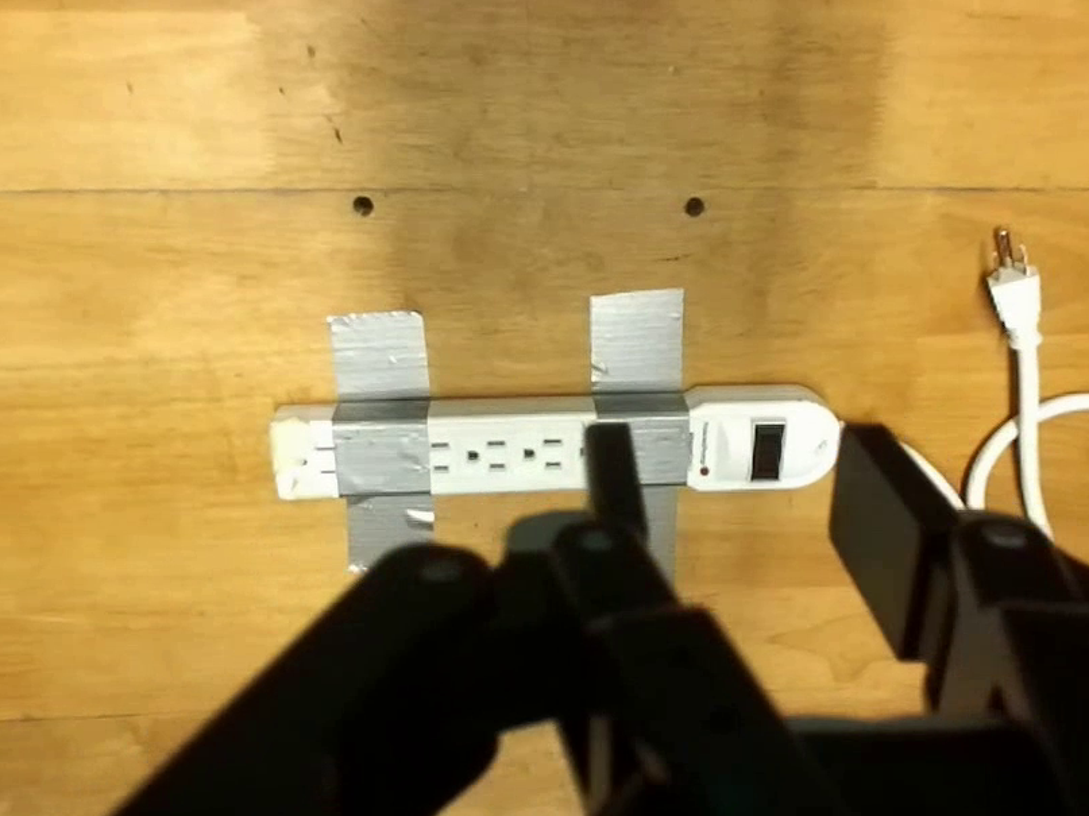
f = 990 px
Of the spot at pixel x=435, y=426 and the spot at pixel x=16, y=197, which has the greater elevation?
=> The one that's higher is the spot at pixel x=435, y=426.
